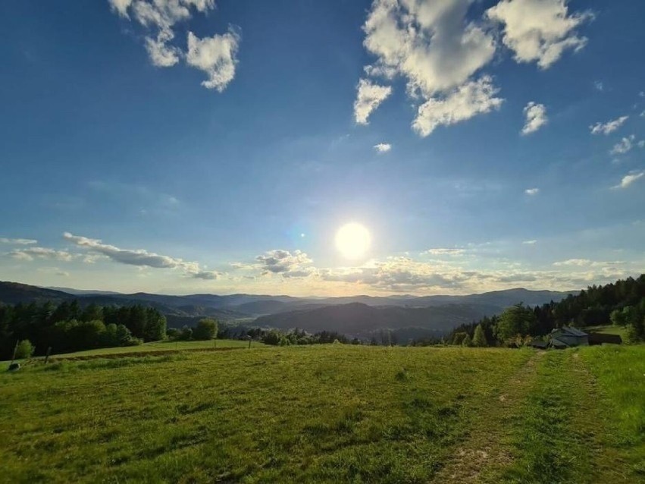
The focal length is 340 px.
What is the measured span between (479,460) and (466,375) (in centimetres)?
1690

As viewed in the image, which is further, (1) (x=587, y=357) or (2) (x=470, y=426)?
(1) (x=587, y=357)

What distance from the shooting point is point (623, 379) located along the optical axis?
2110cm

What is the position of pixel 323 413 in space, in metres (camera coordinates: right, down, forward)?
(0.03, 8.87, 17.45)

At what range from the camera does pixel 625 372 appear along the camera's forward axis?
74.3 ft

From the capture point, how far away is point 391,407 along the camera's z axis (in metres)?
18.3

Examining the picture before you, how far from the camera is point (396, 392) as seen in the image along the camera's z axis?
21532 mm

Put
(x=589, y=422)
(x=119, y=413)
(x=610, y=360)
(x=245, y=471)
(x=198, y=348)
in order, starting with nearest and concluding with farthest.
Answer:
(x=245, y=471), (x=589, y=422), (x=119, y=413), (x=610, y=360), (x=198, y=348)

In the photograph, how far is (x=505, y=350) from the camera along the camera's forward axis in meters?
52.7

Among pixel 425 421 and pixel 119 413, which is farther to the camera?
pixel 119 413

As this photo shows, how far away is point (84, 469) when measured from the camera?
12.6 metres

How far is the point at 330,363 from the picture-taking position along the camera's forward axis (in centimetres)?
3452

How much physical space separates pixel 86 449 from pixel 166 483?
603cm

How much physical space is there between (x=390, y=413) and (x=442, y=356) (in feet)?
84.1

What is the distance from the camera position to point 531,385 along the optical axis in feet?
78.5

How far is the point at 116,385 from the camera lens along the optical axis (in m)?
28.0

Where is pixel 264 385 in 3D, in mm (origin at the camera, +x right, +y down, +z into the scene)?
(-4227, 10618, 24921)

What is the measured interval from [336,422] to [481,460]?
643cm

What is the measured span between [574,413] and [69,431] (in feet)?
82.4

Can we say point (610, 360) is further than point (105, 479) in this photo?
Yes

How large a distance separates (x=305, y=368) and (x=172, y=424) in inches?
643

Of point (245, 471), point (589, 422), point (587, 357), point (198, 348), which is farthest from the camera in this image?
point (198, 348)

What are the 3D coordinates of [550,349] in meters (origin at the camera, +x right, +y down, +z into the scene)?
(40.20, 19.14, 60.08)
